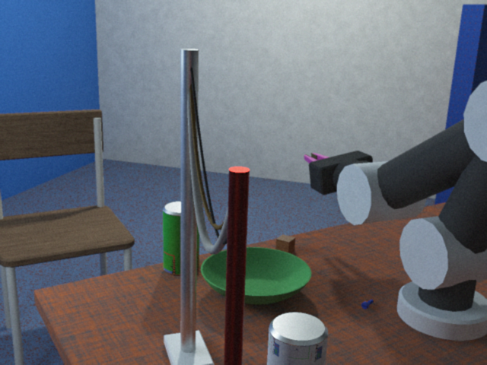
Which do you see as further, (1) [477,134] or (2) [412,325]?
(2) [412,325]

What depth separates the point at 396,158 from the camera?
0.905m

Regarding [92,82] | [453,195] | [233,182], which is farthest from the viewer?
[92,82]

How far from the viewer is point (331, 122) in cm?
407.3

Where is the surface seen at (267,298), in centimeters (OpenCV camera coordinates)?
(3.7, 18.0, 85.9)

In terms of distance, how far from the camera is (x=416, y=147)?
0.864 meters

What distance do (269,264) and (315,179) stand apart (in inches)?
7.97

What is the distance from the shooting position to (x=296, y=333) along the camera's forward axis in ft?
1.987

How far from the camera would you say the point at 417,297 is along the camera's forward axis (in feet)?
2.873

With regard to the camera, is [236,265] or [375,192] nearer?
[236,265]

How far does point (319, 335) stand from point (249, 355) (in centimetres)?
19.8

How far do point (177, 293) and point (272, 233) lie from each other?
233.4 cm

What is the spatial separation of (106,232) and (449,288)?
139.6 cm

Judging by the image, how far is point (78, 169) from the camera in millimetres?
4396

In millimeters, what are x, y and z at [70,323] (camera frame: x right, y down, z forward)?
(-261, 213, 834)

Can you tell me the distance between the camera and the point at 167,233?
97.9 cm

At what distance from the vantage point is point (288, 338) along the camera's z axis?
596 millimetres
